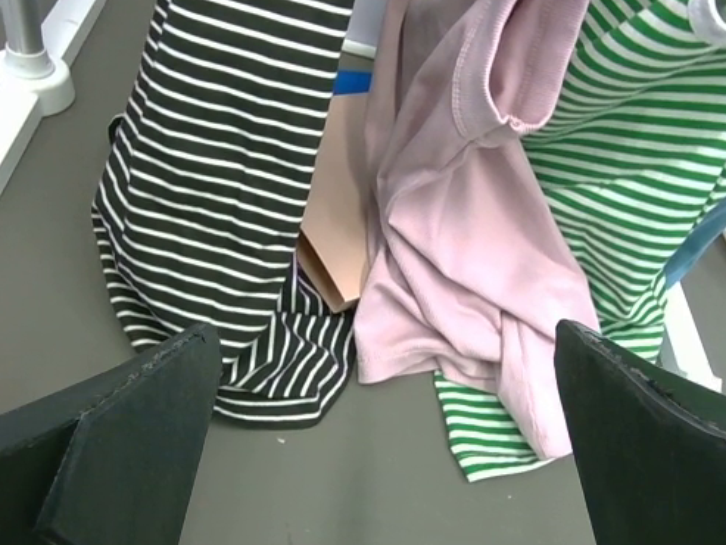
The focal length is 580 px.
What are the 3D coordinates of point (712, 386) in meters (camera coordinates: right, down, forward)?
(0.270, 0.088, 0.434)

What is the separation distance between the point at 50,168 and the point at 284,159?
24.4 cm

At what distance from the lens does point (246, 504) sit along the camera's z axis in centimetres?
31.7

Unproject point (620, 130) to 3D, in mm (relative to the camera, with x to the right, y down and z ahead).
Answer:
(150, -83, 327)

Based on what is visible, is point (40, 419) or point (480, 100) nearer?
point (40, 419)

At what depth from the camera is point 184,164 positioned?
0.28 metres

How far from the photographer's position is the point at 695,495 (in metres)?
0.08

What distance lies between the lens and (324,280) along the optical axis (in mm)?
377

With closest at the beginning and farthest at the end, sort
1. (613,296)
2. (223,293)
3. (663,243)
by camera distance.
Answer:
1. (223,293)
2. (663,243)
3. (613,296)

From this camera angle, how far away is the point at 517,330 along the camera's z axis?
1.220ft

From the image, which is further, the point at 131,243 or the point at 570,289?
the point at 570,289

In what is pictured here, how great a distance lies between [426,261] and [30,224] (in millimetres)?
268

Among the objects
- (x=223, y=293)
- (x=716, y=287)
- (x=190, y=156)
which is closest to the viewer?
(x=190, y=156)

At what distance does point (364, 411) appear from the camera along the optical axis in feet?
1.22

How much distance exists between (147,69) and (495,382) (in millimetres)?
280

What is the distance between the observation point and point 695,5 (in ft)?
0.76

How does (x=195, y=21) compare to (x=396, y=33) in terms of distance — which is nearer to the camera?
(x=195, y=21)

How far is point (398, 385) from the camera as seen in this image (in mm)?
389

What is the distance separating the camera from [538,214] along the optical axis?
1.240ft

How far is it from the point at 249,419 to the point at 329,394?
0.05 metres

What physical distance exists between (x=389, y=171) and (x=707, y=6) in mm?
192

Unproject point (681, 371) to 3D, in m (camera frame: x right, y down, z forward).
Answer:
(0.251, 0.078, 0.444)

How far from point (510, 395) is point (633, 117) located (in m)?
0.18
